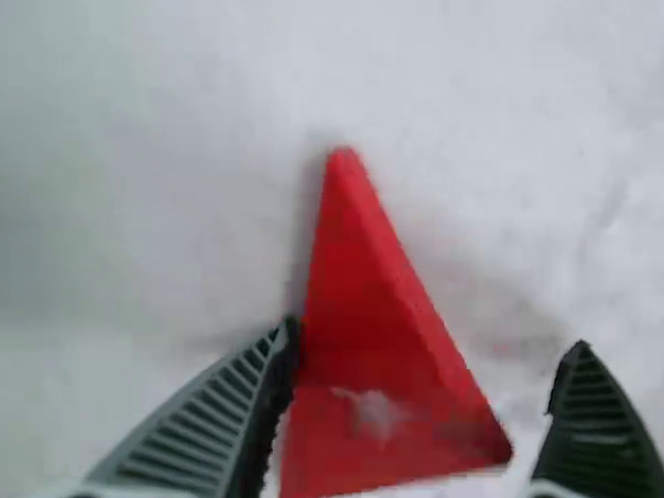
distance camera pixel <656, 34>
A) 0.09 metres
B) 0.26 metres
C) 0.05 metres
D) 0.15 metres
A) 0.09 metres
What's the distance from my viewpoint to pixel <583, 157>?
A) 0.03 metres
B) 0.17 metres
C) 0.10 metres
D) 0.05 metres
C) 0.10 metres
what depth is pixel <371, 168> at
A) 0.06 metres
B) 0.10 metres
B) 0.10 metres
How far does pixel <185, 202> lie from the point of view of this shot?
A) 0.10 metres
B) 0.21 metres
A) 0.10 metres
how far away is pixel <516, 266> from the camera in this shot
A) 0.11 metres
B) 0.06 metres
C) 0.29 metres
D) 0.17 metres
A) 0.11 metres
what is distance of pixel <325, 378> to the camera
A) 0.17 metres
B) 0.11 metres
C) 0.26 metres
D) 0.40 metres
B) 0.11 metres
Now find how far pixel <656, 34> is from pixel <583, 157>.
A) 0.08 metres
B) 0.01 metres
C) 0.04 metres
D) 0.02 metres
D) 0.02 metres
